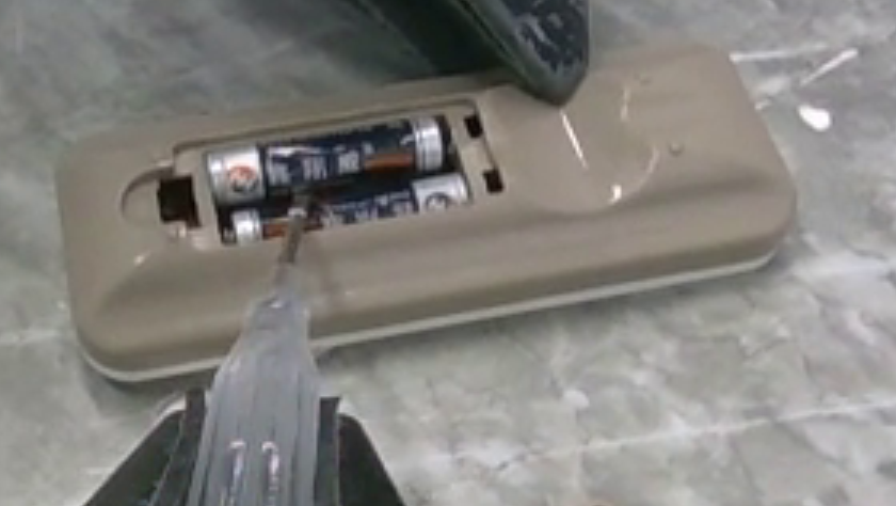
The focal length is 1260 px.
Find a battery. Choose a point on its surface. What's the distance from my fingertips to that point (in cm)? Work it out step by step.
Where the fingertips would meet: at (260, 444), depth ≈ 14.9 cm
Battery: at (251, 174), depth ≈ 22.5 cm
Ahead = object depth − fingertip depth = 22.5 − 14.9 = 7.6 cm
Right of the fingertips ≈ -0.4 cm
Down from the fingertips ≈ -3.9 cm
Distance = √(ahead² + right² + down²) = √(7.6² + (-0.4)² + (-3.9)²) = 8.6 cm
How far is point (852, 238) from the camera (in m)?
0.239
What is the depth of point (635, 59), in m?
0.246
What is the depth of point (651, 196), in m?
0.229
